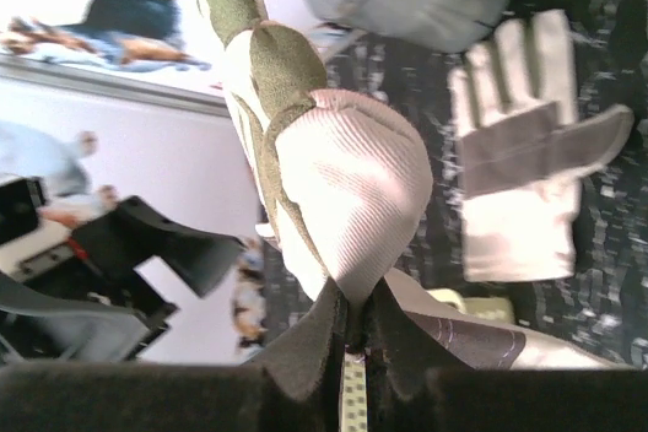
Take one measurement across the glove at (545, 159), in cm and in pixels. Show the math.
Physical size ≈ 25.2 cm
Endpoints: (534, 18), (555, 277)
Apparent size = √((555 − 534)² + (277 − 18)²) = 260 px
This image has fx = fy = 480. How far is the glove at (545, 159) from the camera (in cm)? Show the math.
Depth = focal length × physical size ÷ apparent size = 480 × 25.2 ÷ 260 = 46.5 cm
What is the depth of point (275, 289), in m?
0.868
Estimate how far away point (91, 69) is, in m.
0.804
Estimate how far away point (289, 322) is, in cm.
82.6
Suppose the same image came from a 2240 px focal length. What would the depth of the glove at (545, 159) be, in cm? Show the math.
Depth = focal length × physical size ÷ apparent size = 2240 × 25.2 ÷ 260 = 217.1 cm
